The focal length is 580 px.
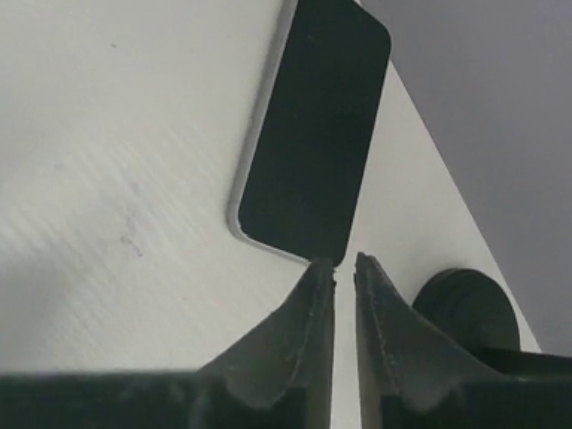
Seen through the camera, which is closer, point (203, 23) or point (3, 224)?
point (3, 224)

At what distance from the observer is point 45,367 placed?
217 mm

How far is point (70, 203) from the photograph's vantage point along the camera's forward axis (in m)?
0.225

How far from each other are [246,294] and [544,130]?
23.4cm

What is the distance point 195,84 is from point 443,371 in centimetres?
21.1

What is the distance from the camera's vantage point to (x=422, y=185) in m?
0.358

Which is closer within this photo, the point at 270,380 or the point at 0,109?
the point at 270,380

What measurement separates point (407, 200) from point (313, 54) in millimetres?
107

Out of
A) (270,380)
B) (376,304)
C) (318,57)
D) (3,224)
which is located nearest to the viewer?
(270,380)

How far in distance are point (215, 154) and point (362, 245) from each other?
0.336ft

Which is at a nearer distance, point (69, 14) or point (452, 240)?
point (69, 14)

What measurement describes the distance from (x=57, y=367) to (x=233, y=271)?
0.081m

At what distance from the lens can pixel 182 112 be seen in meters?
0.257

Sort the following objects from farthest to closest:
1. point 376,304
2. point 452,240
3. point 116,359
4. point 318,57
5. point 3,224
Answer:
point 452,240 > point 318,57 > point 116,359 > point 3,224 > point 376,304

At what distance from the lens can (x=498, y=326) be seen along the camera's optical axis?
1.214ft

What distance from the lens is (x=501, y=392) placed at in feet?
0.107

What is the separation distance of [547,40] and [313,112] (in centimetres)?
15.7

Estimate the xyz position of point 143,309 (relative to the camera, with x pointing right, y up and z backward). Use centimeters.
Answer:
(-5.6, -3.8, -24.1)

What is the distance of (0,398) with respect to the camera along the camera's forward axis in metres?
0.036

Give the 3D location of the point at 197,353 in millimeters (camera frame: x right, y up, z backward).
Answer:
(-37, -59, -255)

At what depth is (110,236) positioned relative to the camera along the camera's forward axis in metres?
0.234

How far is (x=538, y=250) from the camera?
43.5 centimetres

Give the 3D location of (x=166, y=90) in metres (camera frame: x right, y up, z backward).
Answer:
(-0.051, 0.053, -0.253)
